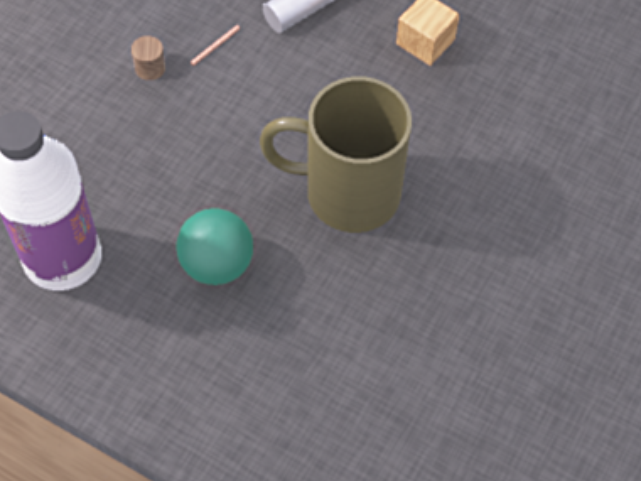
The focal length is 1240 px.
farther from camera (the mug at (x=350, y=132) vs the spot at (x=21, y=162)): mug at (x=350, y=132)
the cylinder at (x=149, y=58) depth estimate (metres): 1.01
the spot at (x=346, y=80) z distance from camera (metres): 0.91
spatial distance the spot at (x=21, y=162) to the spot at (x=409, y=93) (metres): 0.35
